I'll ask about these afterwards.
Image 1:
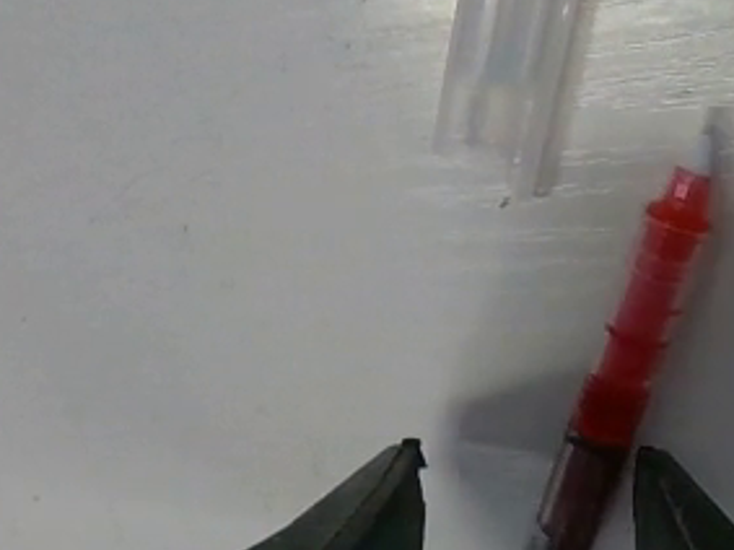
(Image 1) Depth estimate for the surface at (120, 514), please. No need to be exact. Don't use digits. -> one hundred ninety-two millimetres
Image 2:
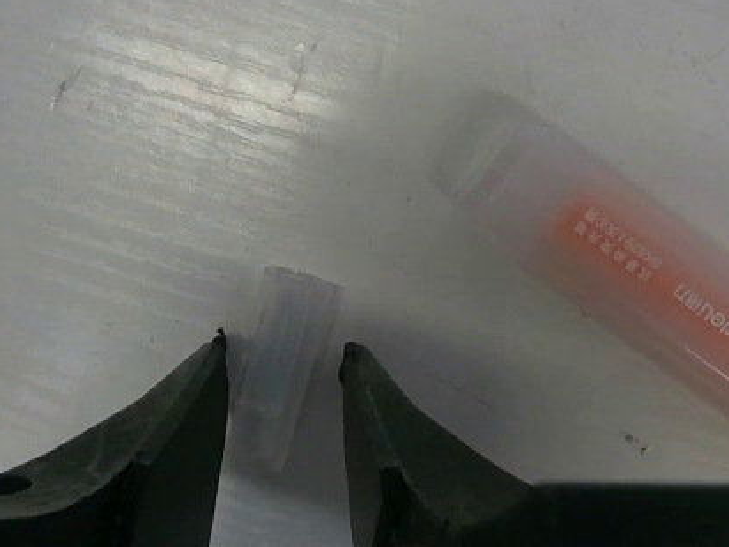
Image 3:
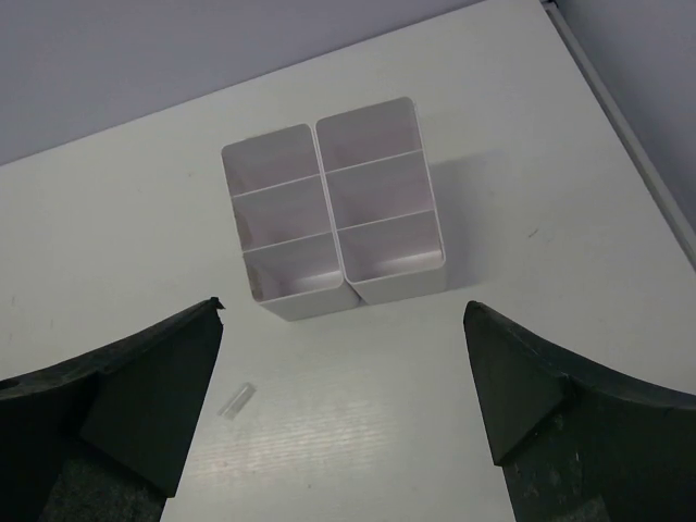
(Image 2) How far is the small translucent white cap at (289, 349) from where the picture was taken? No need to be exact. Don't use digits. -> one hundred forty-seven millimetres
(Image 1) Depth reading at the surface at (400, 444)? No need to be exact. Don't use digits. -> one hundred forty-eight millimetres
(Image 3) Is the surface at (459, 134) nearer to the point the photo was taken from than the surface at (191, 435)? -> no
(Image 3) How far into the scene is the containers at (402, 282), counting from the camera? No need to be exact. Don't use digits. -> four hundred four millimetres
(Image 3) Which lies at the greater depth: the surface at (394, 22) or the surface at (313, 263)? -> the surface at (394, 22)
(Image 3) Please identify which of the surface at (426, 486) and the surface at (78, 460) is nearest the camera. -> the surface at (78, 460)
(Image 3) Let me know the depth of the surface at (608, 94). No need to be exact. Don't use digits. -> five hundred two millimetres
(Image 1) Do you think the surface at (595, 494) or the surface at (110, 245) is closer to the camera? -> the surface at (595, 494)
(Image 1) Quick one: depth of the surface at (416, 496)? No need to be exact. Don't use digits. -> one hundred forty millimetres
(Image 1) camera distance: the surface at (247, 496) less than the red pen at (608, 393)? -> no
